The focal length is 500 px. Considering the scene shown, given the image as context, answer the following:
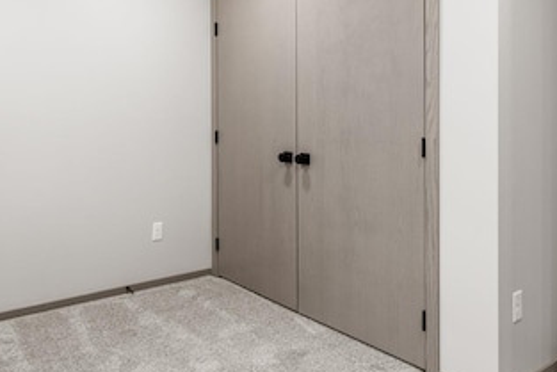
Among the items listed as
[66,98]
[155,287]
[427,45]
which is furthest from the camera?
[155,287]

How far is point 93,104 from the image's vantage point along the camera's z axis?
2985 millimetres

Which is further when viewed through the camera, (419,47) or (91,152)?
(91,152)

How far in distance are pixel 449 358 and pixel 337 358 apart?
0.49 m

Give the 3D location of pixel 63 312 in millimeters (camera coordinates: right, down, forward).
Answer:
(-1297, 759, 2936)

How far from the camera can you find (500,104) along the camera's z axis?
7.34 ft

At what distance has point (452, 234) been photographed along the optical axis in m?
2.45

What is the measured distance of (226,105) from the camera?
3547 mm

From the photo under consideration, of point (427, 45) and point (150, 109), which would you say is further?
point (150, 109)

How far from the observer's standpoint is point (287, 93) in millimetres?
3082

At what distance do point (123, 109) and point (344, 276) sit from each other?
1.67 m

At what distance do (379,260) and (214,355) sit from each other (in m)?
0.95

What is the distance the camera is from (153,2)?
3211mm

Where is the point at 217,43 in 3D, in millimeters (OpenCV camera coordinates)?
(-443, -1043, 3538)

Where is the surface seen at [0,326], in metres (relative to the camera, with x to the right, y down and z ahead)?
(-1.55, 0.79, 2.67)

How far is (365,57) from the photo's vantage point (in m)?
2.63

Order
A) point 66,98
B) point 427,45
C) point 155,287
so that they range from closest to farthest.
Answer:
point 427,45, point 66,98, point 155,287

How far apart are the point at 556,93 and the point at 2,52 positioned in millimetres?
2814

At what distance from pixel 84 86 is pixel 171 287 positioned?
1.50m

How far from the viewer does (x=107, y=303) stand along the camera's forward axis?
123 inches

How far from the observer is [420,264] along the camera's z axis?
8.49ft

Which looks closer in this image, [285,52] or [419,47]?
[419,47]

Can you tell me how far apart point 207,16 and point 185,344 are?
7.34 ft
